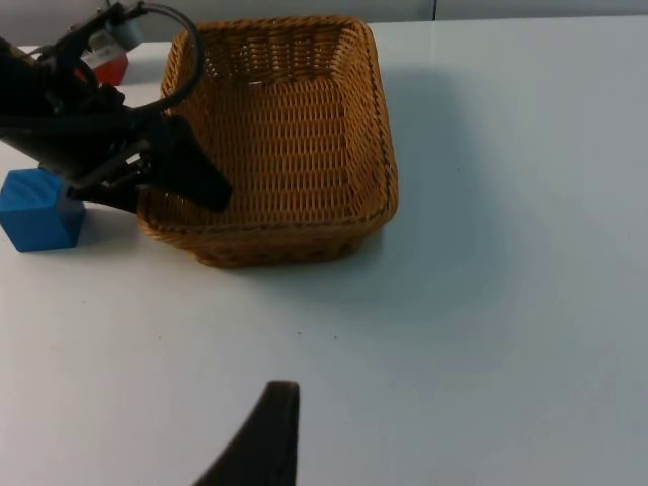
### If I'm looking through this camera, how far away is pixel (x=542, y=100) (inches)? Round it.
25 inches

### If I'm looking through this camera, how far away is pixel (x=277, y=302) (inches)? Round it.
19 inches

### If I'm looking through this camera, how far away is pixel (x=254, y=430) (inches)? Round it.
4 inches

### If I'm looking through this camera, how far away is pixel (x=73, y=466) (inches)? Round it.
16 inches

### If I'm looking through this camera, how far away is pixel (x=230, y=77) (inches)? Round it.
26 inches

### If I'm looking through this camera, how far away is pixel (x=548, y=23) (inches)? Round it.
29 inches

